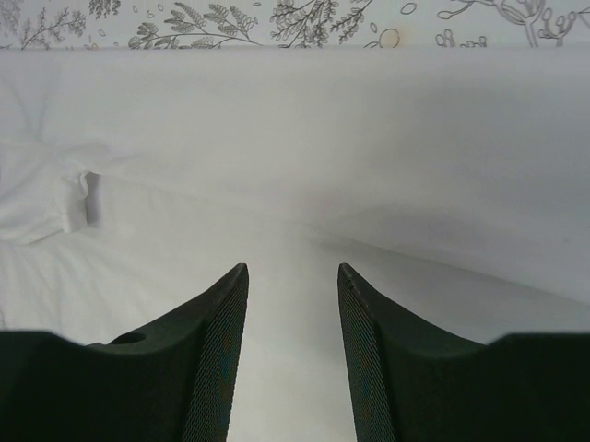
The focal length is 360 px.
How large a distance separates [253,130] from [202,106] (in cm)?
4.2

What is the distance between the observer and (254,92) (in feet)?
0.666

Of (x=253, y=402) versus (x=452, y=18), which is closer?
(x=452, y=18)

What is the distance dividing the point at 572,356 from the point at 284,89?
18.4 cm

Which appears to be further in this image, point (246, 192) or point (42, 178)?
point (42, 178)

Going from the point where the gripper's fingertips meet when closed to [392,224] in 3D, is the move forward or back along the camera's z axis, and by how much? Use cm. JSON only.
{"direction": "forward", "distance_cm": 2.8}

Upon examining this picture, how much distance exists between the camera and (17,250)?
15.72 inches

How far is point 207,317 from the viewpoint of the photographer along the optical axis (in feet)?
0.292

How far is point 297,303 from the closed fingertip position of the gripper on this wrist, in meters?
0.072

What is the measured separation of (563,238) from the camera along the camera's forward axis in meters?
0.143

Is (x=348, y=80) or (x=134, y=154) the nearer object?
(x=348, y=80)

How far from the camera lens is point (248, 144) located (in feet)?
0.693

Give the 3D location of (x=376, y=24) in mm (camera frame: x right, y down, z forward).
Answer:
(37, -91, 163)

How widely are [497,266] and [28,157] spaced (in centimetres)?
40.4

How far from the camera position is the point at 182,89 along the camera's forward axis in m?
0.230

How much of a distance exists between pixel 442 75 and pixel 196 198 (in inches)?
6.38

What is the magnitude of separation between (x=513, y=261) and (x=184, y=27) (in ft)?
0.726

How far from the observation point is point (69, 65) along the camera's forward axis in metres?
0.286

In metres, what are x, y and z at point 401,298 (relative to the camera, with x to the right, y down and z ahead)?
(0.054, 0.037, 0.182)

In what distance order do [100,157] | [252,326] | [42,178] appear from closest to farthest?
[252,326] → [100,157] → [42,178]

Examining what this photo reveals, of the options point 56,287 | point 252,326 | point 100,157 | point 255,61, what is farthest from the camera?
point 56,287

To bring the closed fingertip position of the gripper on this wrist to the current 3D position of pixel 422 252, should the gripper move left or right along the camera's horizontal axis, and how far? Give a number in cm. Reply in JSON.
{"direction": "right", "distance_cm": 6.2}

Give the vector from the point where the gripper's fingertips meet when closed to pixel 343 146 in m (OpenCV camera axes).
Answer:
(0.026, -0.058, 0.033)

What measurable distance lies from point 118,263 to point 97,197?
0.058 m

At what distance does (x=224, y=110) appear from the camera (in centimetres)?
21.6

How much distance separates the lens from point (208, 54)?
8.43 inches

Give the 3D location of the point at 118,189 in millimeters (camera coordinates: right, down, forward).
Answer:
(-139, -28, 283)
